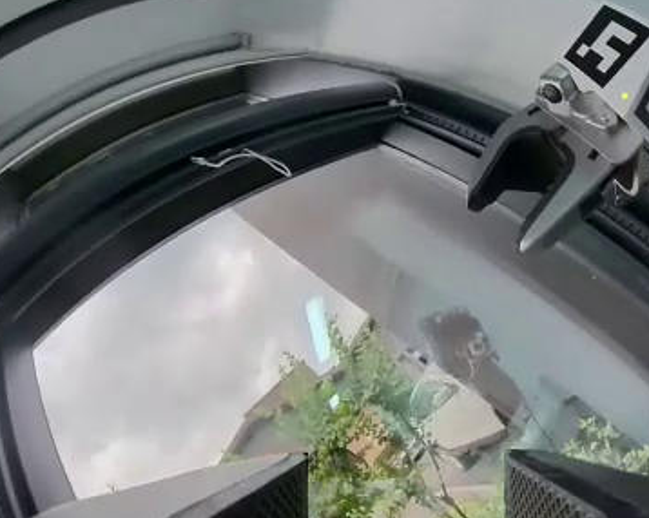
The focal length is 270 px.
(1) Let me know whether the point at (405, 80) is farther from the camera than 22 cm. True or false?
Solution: True
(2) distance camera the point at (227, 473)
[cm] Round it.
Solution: 6 cm
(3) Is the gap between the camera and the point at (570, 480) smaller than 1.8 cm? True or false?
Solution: False
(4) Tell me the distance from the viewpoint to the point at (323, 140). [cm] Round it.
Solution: 46 cm
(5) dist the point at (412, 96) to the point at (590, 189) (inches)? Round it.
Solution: 18 in
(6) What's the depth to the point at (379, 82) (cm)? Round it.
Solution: 48 cm
